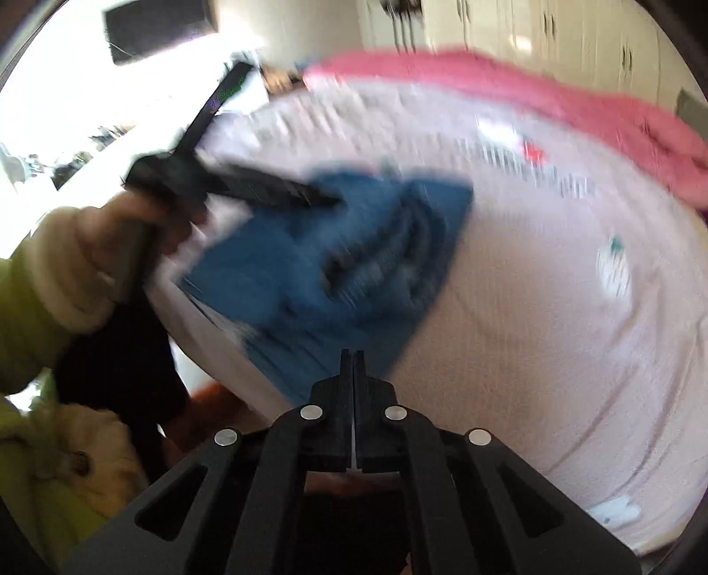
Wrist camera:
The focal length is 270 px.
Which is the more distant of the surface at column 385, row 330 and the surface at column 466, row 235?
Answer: surface at column 466, row 235
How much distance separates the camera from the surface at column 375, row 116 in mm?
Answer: 471
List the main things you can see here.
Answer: Bed, blue cloth, pink bedding, black gripper, person's arm, handheld black device, white cabinets, dark screen
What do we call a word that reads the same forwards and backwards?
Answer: It is called a palindrome.
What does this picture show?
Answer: A black gripper points at a bed with a crumpled blue cloth on it, while a person at the left holds another black device over the bed.
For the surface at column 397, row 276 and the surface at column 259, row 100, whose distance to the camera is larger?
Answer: surface at column 259, row 100
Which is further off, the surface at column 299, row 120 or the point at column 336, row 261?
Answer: surface at column 299, row 120
